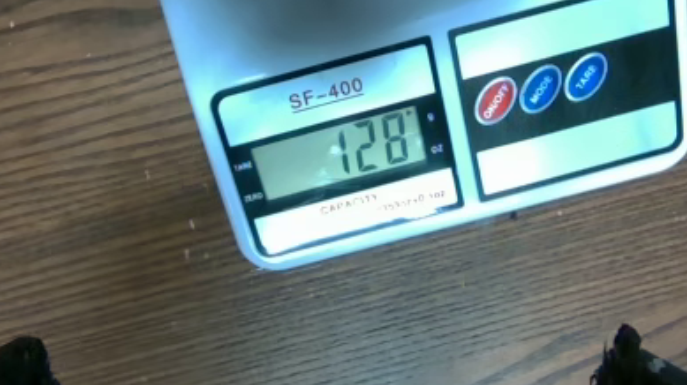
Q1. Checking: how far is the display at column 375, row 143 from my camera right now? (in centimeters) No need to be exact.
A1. 18 cm

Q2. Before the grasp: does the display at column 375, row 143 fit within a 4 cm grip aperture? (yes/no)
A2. yes

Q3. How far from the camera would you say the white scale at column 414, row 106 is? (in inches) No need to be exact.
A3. 7 in

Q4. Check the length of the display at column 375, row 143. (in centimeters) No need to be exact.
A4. 5 cm

